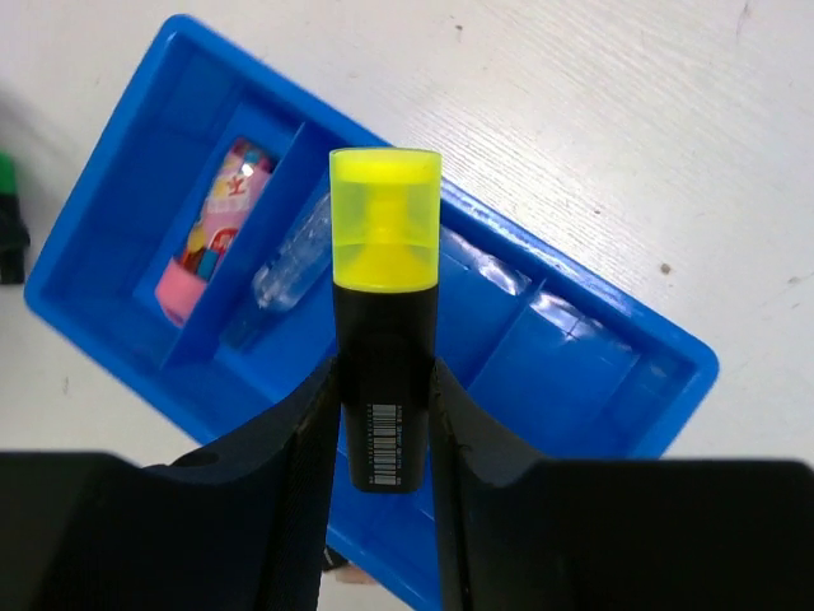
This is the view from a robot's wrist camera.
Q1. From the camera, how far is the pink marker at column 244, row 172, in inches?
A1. 12.2 in

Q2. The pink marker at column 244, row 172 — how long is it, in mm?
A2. 124 mm

